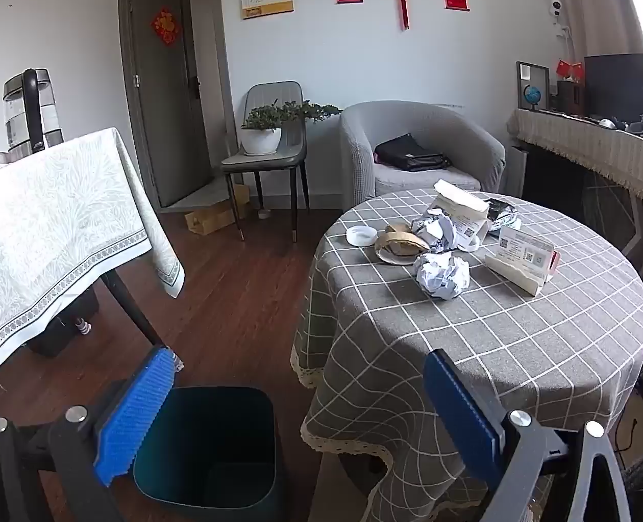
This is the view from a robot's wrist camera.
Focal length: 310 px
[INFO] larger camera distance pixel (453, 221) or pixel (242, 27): Pixel (242, 27).
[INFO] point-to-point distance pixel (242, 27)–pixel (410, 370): 202 cm.
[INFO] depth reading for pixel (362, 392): 29 cm.
